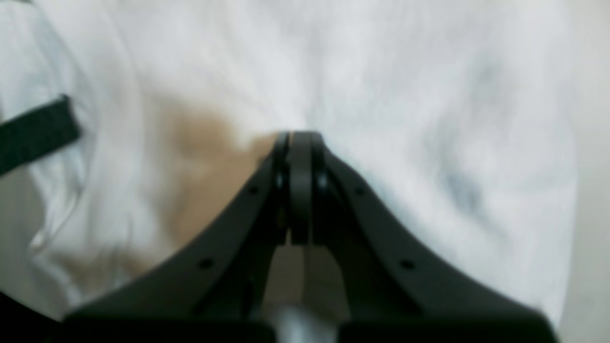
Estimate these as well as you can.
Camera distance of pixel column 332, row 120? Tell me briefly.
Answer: Pixel column 332, row 120 sits 12.3 cm from the camera.
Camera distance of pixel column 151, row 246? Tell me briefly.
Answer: Pixel column 151, row 246 sits 15.8 cm from the camera.
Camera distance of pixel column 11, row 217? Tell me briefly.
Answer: Pixel column 11, row 217 sits 17.5 cm from the camera.
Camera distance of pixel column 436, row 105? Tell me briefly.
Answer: Pixel column 436, row 105 sits 11.5 cm from the camera.
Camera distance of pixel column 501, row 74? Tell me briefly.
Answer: Pixel column 501, row 74 sits 10.7 cm from the camera.
